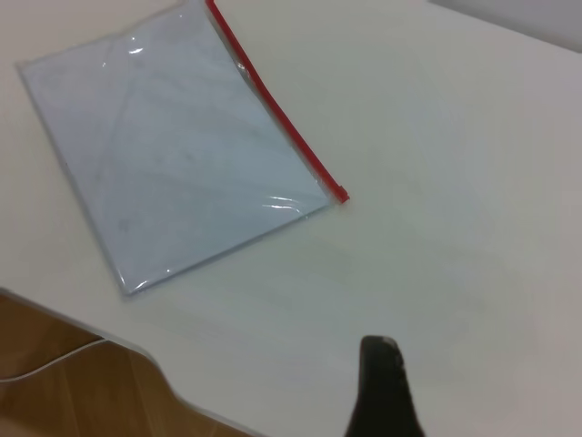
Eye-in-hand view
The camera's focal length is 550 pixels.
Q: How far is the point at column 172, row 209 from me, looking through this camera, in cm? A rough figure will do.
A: 53 centimetres
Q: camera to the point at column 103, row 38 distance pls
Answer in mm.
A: 643 millimetres
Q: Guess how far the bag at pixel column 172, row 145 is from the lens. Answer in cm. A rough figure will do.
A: 57 centimetres
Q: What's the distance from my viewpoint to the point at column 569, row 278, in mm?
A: 537 millimetres
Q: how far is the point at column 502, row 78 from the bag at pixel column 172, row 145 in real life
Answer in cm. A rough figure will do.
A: 40 centimetres
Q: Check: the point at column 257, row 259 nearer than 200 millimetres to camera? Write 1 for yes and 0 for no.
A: 0
